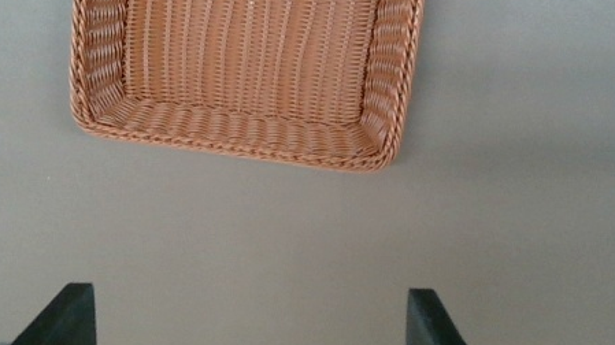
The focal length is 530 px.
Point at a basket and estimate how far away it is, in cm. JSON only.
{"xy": [243, 32], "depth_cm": 58.8}
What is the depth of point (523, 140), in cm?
60.9
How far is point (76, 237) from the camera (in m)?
0.638
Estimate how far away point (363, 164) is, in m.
0.553
